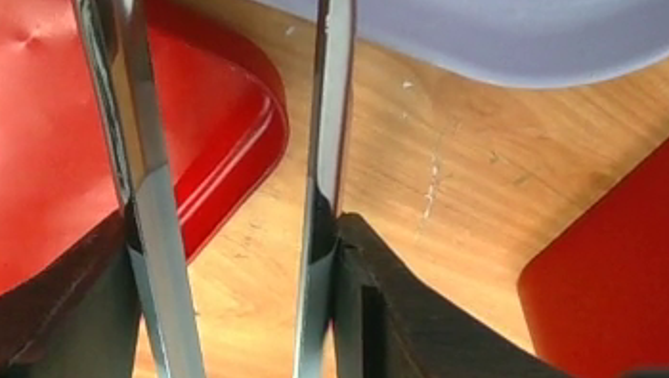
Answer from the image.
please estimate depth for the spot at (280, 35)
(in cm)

15.9 centimeters

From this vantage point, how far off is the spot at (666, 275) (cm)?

19.2 centimeters

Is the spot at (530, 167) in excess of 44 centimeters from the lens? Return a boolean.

False

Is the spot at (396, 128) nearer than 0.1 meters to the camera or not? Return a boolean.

False

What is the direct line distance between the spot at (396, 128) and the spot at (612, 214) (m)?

0.063 meters

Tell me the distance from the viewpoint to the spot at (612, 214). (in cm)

21.0 centimeters

